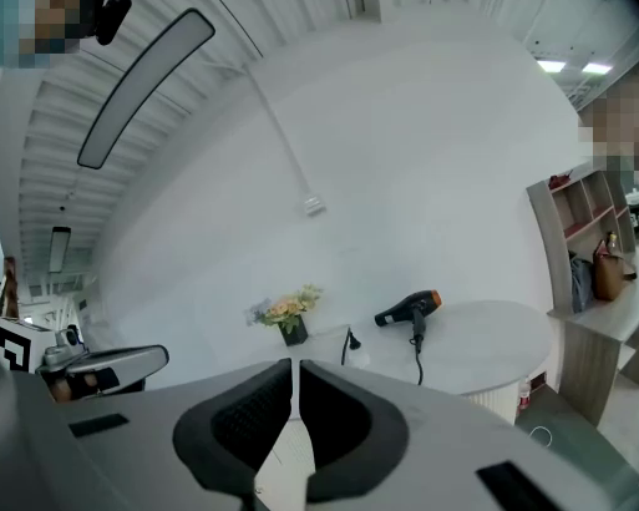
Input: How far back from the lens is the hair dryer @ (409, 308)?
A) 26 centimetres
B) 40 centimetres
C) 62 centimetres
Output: C
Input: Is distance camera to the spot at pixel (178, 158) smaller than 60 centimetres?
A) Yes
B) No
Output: B
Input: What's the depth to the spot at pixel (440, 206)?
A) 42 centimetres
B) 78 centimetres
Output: B
